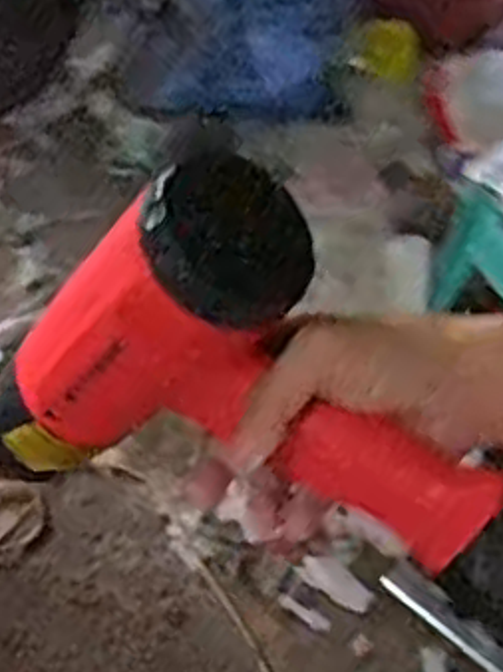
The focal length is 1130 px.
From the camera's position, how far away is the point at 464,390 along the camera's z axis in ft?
1.583

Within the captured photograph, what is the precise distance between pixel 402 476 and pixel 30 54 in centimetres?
143.7

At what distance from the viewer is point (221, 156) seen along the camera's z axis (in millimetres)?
1853

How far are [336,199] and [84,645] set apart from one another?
81.5 centimetres

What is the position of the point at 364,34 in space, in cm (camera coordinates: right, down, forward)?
(16.8, -44.8, 171.9)

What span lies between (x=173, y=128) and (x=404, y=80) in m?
0.367

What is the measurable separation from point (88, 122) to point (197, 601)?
0.786 meters

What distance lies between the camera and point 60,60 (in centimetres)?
177.2

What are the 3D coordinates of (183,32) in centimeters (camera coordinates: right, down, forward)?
(-10.4, -45.9, 173.9)

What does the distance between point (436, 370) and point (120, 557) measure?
1.131 metres

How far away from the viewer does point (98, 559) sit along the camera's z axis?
155.1cm

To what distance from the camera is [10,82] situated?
1.775 m

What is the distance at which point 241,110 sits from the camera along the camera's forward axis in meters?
1.806

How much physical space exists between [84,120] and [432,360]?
1.420 meters

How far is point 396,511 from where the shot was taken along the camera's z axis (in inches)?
18.63

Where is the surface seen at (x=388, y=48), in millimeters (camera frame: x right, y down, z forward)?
(205, -430, 1732)

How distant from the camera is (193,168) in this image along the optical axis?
6.125 ft

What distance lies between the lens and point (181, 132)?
183.2 cm
